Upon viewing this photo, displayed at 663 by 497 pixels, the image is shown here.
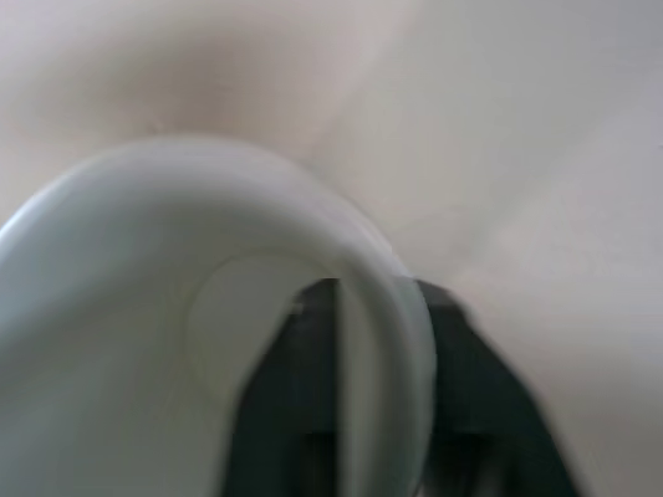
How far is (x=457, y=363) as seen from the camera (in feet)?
0.213

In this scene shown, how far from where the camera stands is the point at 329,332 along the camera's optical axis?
0.223 feet

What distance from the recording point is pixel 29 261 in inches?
3.04

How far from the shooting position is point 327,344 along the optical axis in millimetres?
66

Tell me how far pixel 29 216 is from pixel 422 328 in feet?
0.205

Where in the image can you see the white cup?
(102, 367)

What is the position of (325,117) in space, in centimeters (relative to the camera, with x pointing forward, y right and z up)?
(16.0, -0.2, 4.3)

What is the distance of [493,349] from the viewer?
67 millimetres

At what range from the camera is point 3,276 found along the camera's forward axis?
2.97 inches

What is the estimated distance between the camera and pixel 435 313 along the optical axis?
71 millimetres

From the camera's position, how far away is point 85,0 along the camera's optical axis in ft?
0.559

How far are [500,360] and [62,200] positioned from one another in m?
0.069

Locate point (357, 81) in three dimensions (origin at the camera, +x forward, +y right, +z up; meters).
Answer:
(0.160, 0.008, 0.054)
